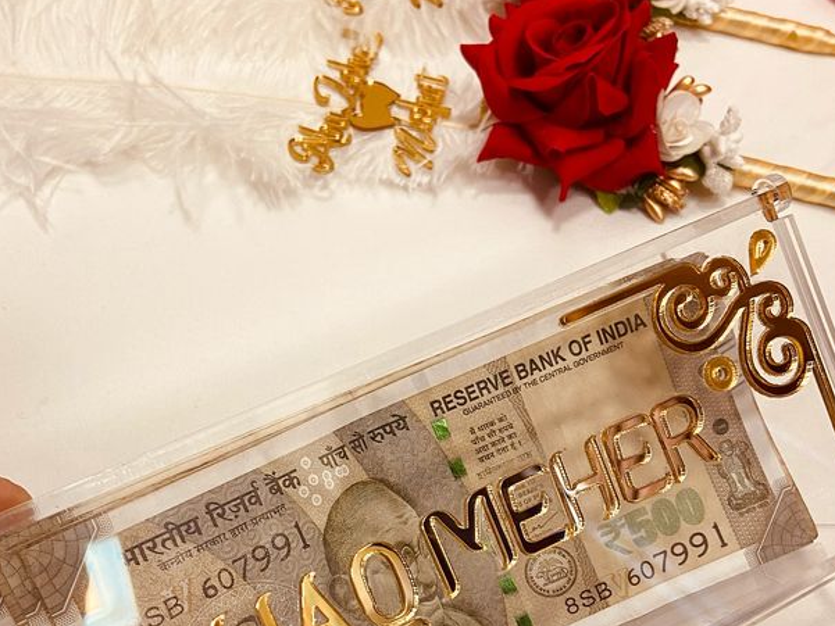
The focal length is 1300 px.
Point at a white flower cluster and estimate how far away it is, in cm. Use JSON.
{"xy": [699, 138], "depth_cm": 31.9}
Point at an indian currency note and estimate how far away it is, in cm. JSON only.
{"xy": [392, 512], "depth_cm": 25.8}
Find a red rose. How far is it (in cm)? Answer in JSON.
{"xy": [577, 83], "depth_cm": 30.5}
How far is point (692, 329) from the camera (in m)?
0.272
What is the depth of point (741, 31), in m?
0.353
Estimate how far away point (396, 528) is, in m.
0.258
